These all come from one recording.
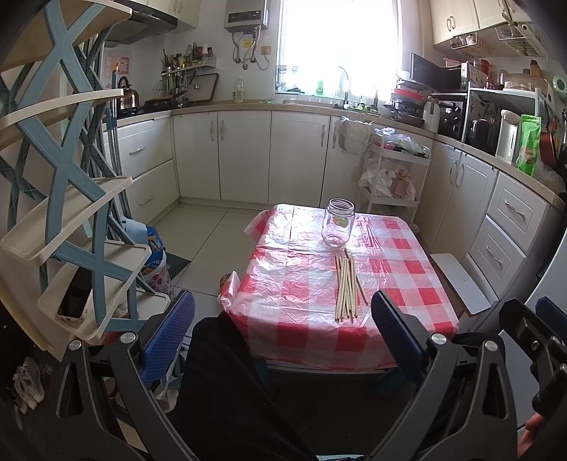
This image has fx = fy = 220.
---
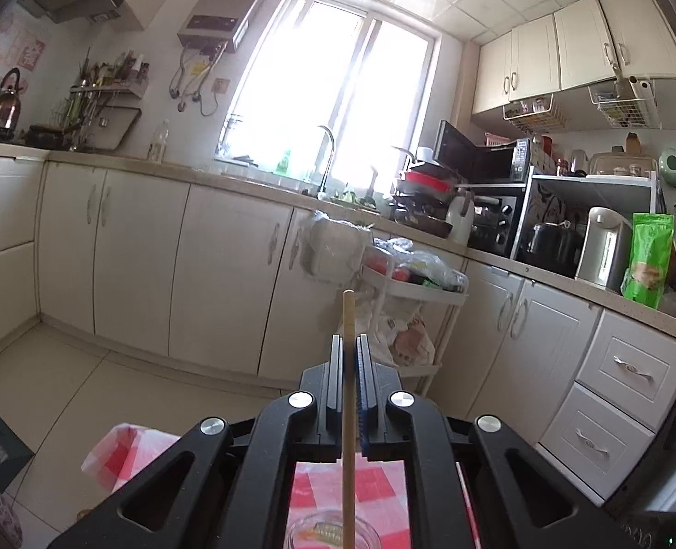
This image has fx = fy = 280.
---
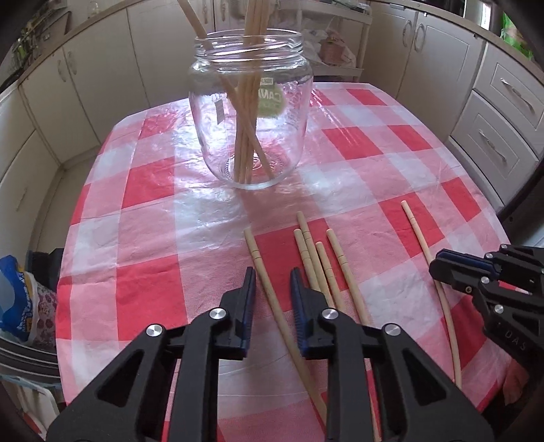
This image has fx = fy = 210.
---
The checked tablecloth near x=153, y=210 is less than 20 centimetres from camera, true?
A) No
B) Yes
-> B)
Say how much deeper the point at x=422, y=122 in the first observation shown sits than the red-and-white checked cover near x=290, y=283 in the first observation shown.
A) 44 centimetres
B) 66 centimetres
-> B)
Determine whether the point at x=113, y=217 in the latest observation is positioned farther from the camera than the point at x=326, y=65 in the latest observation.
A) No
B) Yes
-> A)
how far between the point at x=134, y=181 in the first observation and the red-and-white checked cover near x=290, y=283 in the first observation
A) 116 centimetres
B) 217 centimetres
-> A)
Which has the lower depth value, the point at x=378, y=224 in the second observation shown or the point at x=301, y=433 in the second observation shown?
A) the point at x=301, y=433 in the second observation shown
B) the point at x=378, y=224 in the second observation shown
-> A)
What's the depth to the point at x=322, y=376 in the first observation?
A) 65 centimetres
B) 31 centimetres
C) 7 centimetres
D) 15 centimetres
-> A)
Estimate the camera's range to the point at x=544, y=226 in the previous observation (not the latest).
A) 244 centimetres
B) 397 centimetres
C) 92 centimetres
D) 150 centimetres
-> C)
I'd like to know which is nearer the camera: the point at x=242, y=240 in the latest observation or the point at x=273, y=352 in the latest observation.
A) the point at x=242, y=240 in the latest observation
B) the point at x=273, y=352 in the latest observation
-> B)
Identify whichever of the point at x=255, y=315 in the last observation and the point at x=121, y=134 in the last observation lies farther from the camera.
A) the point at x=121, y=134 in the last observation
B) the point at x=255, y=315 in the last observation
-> A)
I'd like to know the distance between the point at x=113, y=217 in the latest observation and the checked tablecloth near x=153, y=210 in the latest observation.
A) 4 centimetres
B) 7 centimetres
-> A)
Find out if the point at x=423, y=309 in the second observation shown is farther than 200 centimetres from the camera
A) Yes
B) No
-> B)
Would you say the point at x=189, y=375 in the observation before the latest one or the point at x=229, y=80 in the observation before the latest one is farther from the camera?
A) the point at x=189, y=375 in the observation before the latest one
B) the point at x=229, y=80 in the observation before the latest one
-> B)
